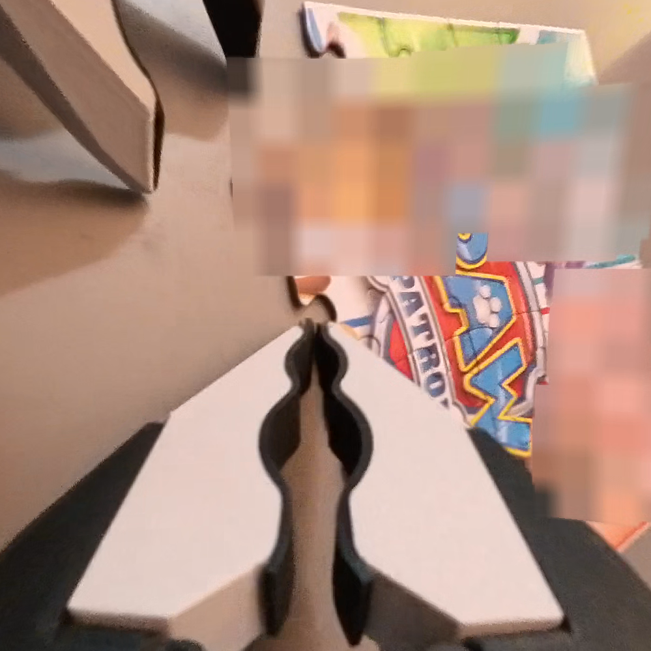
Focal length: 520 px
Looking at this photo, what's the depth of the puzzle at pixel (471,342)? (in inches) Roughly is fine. 8 inches
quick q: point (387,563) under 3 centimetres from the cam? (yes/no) no
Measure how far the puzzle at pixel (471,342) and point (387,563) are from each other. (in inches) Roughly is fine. 5 inches
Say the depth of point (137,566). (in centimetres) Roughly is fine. 7 centimetres
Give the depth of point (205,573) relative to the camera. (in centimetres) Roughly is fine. 7 centimetres
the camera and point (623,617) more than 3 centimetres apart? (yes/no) yes
